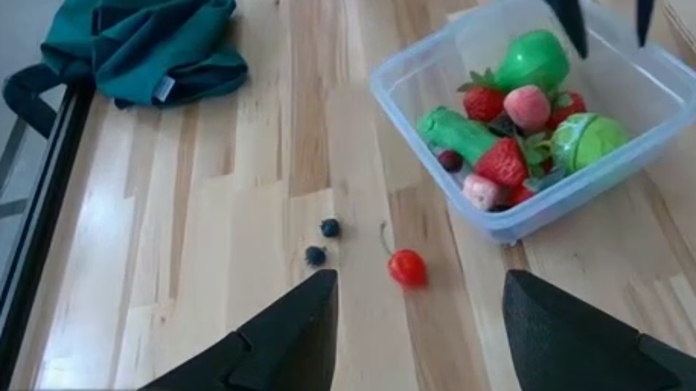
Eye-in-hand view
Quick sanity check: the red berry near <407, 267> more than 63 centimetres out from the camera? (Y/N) N
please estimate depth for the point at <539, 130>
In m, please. Roughly 0.340 metres from the viewpoint.
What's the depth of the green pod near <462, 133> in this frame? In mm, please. It's roughly 347 millimetres from the lens.
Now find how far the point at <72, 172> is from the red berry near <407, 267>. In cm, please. I get 37.4 centimetres.
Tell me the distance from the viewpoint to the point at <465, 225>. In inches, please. About 13.7 inches from the camera.
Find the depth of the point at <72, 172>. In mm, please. The point at <72, 172> sits about 517 millimetres away.
